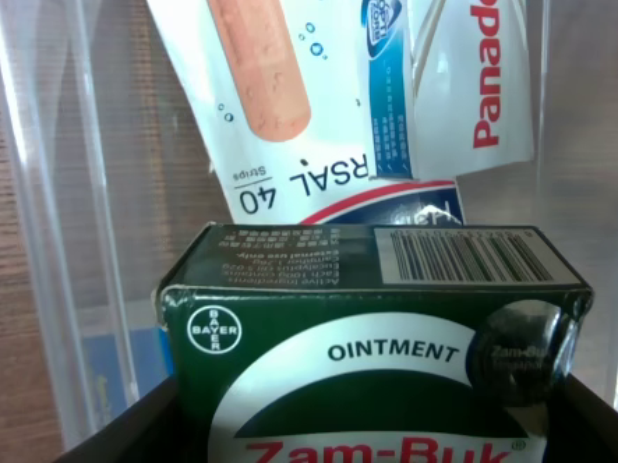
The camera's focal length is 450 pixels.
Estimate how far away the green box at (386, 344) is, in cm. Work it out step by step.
Physical size ≈ 5.9 cm
Endpoints: (171, 343), (573, 346)
Apparent size = √((573 − 171)² + (346 − 343)²) = 402 px
Distance from the camera = focal length × physical size / apparent size = 450 × 5.9 / 402 = 6.6 cm
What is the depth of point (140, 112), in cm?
16.4
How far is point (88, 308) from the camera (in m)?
0.170
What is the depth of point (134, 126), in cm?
16.4
